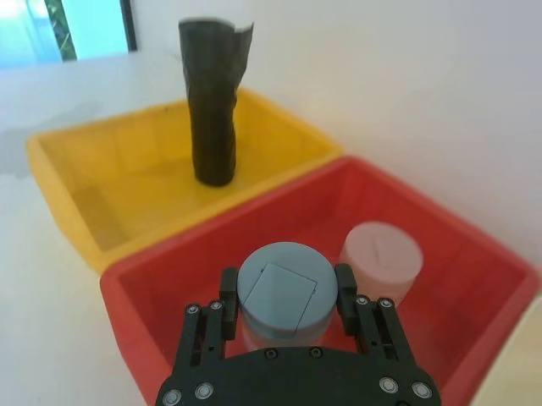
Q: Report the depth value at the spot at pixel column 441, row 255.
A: 11.0in
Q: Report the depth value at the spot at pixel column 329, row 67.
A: 15.4in
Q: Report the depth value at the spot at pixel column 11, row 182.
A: 14.0in
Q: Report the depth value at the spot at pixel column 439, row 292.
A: 11.4in
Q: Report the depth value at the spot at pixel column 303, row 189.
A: 11.4in
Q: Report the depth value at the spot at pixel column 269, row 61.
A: 18.1in
